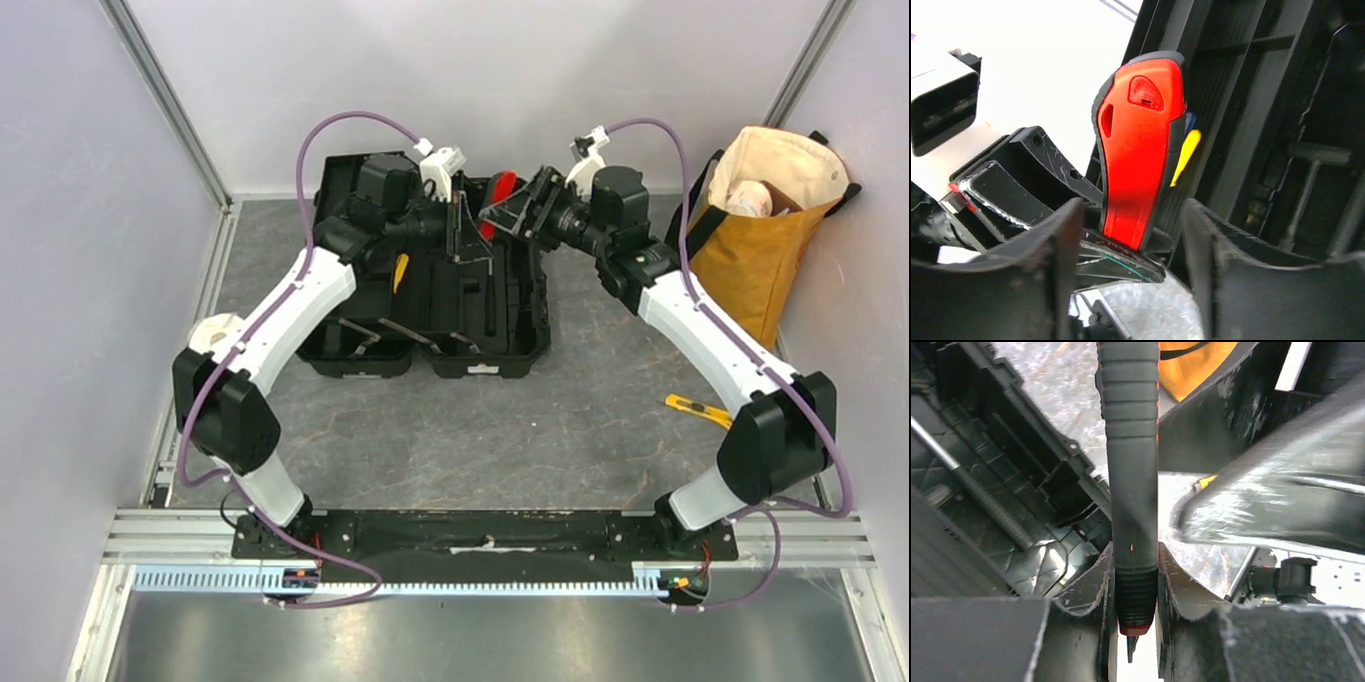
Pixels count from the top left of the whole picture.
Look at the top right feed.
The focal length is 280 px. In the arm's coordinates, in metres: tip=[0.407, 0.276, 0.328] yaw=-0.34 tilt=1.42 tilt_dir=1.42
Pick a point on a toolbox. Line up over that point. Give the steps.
Toolbox: pixel (1251, 106)
Going straight down, the gripper lands at: (1132, 204)
Error right in the image: about 0.003 m
Error up in the image: about 0.151 m
Image right, in the arm's axes = (cos(yaw), sin(yaw)) = (cos(-0.34), sin(-0.34)) = (0.943, -0.333)
Image up, in the arm's axes = (-sin(yaw), cos(yaw)) = (0.333, 0.943)
Move = error right * image right + error up * image up = 0.003 * (0.943, -0.333) + 0.151 * (0.333, 0.943) = (0.053, 0.141) m
Target = tip + move = (0.407, 0.276) + (0.053, 0.141) = (0.460, 0.417) m
Length of the move = sqrt(0.053^2 + 0.141^2) = 0.151 m
Lined up already (within 0.02 m)? 0.151 >= 0.02, so no
